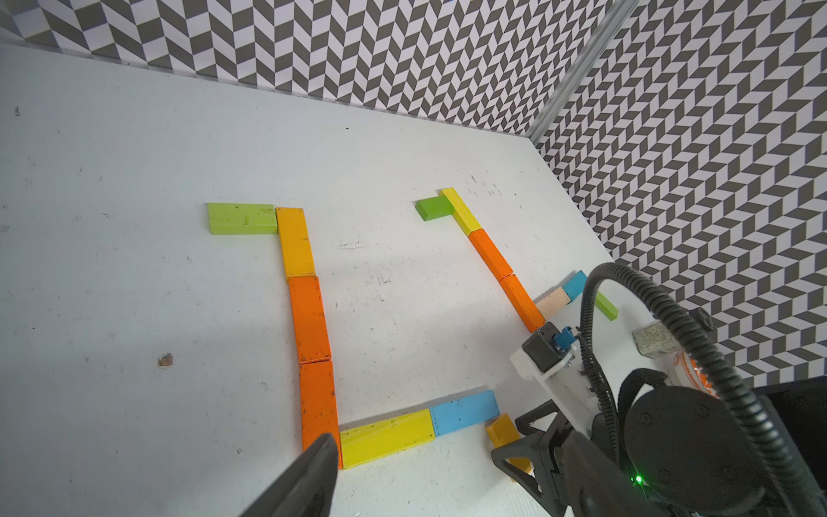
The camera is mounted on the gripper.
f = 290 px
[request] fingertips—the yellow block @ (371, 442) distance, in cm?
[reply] 20.2 centimeters.
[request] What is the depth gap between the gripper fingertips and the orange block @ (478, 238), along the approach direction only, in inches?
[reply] 15.2 inches.
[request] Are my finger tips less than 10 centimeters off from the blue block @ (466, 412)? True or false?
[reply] False.
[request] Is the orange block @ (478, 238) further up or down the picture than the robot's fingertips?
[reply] Up.
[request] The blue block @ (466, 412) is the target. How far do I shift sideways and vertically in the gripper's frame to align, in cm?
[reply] 3.4 centimeters right, 18.3 centimeters down.
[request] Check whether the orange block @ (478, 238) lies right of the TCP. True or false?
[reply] True.
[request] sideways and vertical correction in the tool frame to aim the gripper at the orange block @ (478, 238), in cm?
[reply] 7.1 centimeters right, 7.7 centimeters down.
